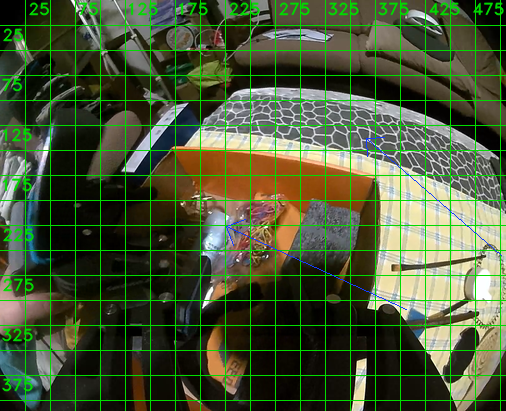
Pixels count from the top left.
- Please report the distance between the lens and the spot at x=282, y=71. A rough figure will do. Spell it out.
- Seventy-three centimetres.
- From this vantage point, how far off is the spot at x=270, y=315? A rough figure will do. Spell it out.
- Fourteen centimetres.
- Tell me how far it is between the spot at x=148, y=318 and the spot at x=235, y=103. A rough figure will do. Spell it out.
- Forty-five centimetres.
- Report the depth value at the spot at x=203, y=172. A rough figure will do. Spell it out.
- Twenty-four centimetres.
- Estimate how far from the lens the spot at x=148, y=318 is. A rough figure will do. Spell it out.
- Six centimetres.
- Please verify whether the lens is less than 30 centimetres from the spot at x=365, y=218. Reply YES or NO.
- YES.
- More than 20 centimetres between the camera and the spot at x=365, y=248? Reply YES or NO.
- NO.
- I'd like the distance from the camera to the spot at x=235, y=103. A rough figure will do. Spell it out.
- Forty-one centimetres.
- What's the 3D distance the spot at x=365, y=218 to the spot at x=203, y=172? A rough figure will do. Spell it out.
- Nineteen centimetres.
